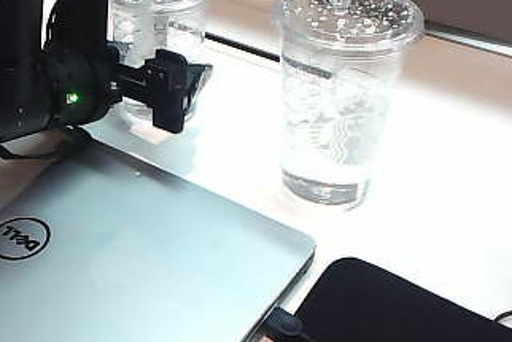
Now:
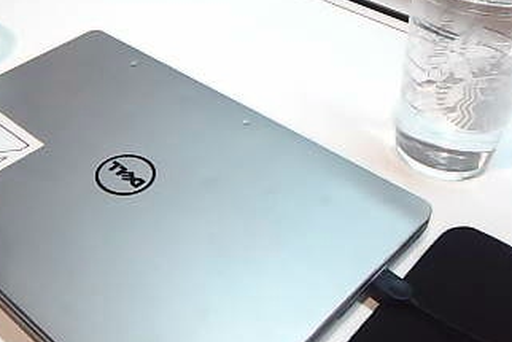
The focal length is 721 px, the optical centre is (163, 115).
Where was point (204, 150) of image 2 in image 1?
[97, 206]
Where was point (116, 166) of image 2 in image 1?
[10, 230]
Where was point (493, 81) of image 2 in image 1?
[359, 119]
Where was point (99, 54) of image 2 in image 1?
out of view
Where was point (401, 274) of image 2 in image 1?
[291, 310]
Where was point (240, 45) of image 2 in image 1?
hidden
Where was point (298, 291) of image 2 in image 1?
[193, 339]
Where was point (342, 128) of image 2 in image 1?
[231, 171]
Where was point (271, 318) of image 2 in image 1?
out of view
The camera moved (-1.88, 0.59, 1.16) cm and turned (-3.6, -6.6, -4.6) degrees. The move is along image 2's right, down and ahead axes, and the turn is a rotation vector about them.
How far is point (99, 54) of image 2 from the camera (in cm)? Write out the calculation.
Same point in image 1: out of view, so can't triangulate
Depth ≈ 59.4 cm
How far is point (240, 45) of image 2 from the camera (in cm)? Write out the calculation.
Same point in image 1: hidden, so can't triangulate
Depth ≈ 64.3 cm
